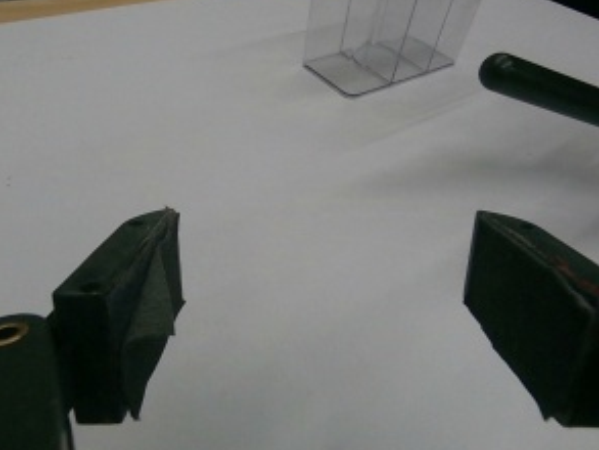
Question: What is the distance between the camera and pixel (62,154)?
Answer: 24 cm

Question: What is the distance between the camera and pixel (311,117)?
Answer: 30 cm

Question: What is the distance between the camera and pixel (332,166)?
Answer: 26 cm

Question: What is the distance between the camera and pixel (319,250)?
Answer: 22 cm

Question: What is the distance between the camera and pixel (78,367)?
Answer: 7 cm

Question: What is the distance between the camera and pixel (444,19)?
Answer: 32 cm

